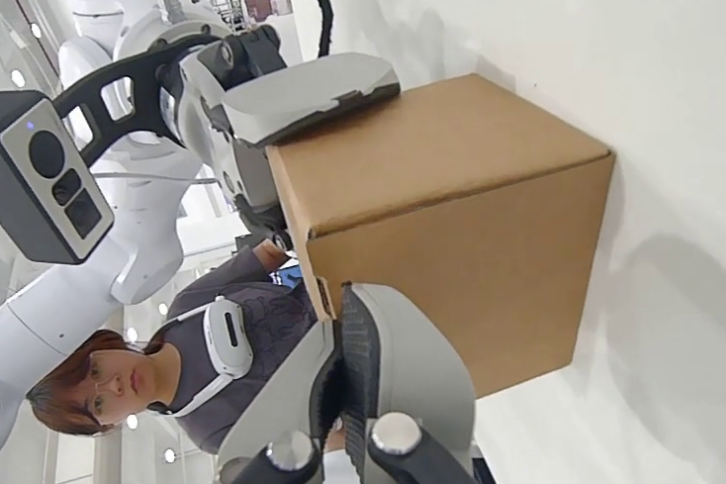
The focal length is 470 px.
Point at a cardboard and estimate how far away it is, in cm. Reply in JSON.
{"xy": [456, 194], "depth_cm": 11.2}
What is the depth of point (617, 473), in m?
0.156
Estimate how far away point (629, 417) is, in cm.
13.8
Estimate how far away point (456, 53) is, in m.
0.179
